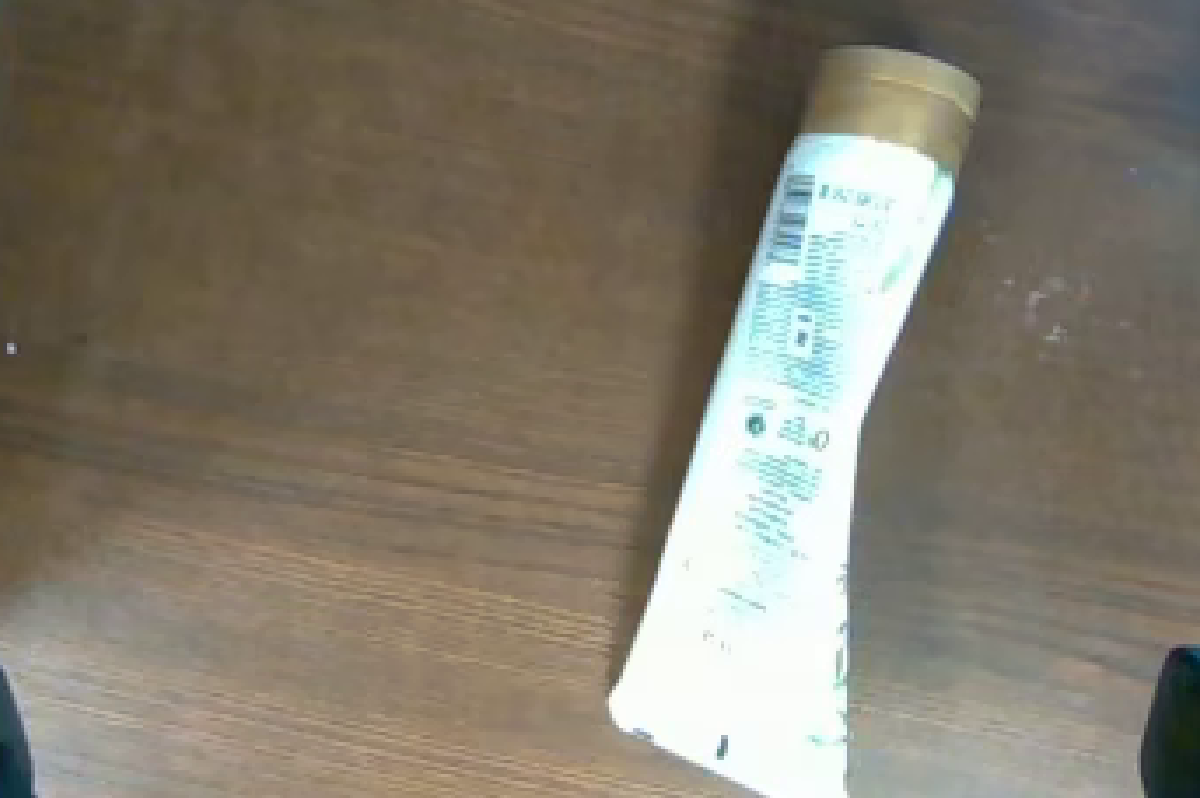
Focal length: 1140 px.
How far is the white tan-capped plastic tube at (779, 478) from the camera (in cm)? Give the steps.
Real span ≈ 21.1 cm
Opposite edges: (723, 775), (861, 49)
Span in pixels = sqrt((861 - 723)^2 + (775 - 49)^2) = 739 px
Depth = focal length * real span / span in pixels = 1140 * 21.1 / 739 = 32.5 cm
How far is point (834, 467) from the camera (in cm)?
31.0
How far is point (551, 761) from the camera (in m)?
0.355
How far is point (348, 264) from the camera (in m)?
0.355
